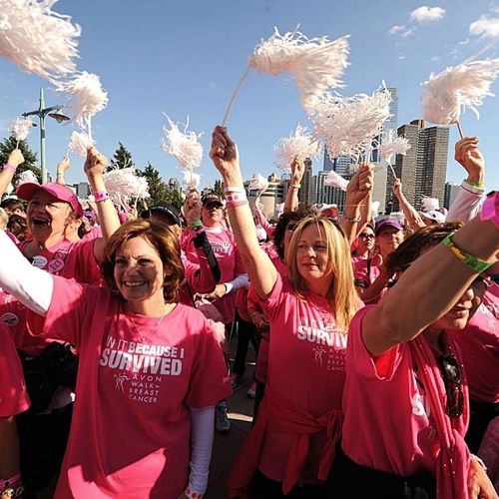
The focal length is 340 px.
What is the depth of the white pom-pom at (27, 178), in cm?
546.5
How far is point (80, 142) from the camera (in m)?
2.682
